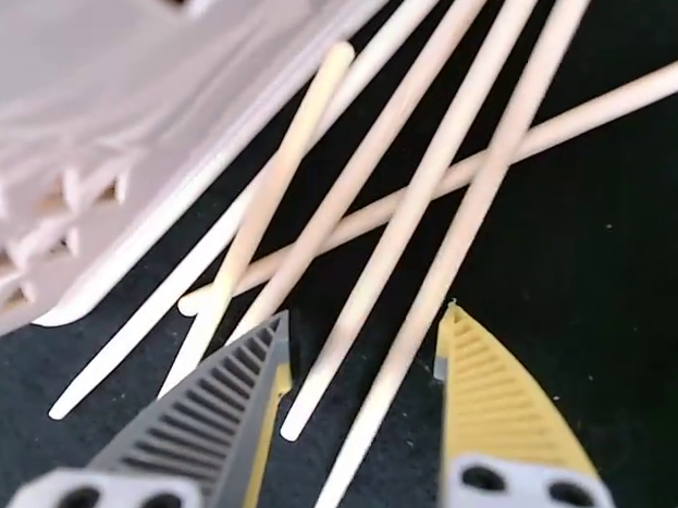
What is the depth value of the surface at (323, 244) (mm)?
125 mm, roughly.
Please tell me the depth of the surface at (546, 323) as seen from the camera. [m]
Estimated at 0.122 m.
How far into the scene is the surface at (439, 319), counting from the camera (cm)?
12.7 cm or so.
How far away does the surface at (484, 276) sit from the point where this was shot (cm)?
12.2 cm or so.
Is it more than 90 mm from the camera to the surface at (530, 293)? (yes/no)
Yes.
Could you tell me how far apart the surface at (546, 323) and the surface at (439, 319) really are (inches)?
roughly 1.0 in
